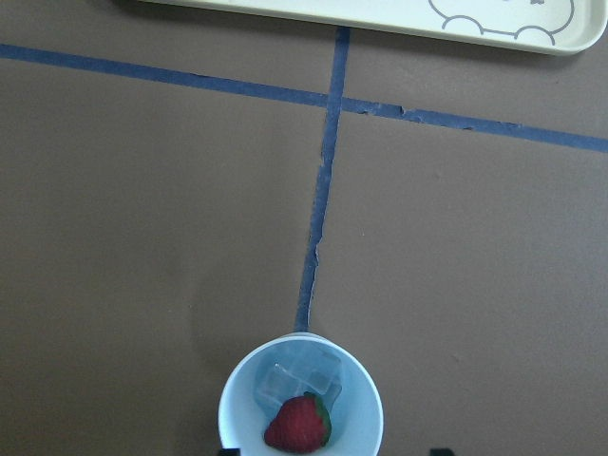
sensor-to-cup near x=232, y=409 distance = 9.2 inches
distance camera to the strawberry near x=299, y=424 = 10.2 inches
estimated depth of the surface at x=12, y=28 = 12.1 inches
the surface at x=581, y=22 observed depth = 12.9 inches
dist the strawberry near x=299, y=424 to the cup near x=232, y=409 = 1.8 inches
